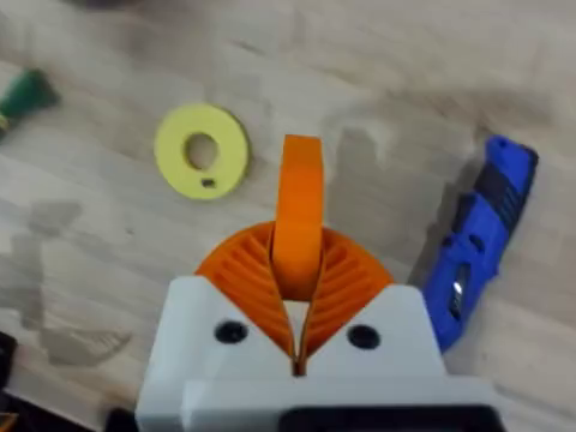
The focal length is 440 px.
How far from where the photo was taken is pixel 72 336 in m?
0.489

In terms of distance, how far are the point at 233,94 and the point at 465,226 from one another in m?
0.243

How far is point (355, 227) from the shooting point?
427 mm

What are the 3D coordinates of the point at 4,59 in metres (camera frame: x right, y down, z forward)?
(-0.286, -0.158, 0.436)

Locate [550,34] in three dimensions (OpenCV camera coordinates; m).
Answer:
(0.225, -0.156, 0.375)

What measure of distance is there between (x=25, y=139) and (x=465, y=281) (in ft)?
1.478

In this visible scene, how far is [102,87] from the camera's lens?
430mm

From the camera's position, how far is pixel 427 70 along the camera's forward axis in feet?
1.287

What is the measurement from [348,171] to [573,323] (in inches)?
10.07

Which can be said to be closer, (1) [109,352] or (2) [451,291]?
(2) [451,291]

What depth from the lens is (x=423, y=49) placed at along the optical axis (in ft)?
1.278

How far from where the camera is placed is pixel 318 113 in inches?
16.17

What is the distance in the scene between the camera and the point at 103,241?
1.516ft

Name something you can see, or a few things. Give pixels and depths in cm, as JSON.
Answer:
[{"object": "green vegetable", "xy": [9, 106], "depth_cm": 42.1}]

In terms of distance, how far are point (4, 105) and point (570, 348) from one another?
59.2 cm

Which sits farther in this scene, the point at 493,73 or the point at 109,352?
the point at 109,352

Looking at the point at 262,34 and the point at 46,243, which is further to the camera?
the point at 46,243

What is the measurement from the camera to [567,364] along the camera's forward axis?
0.425 metres
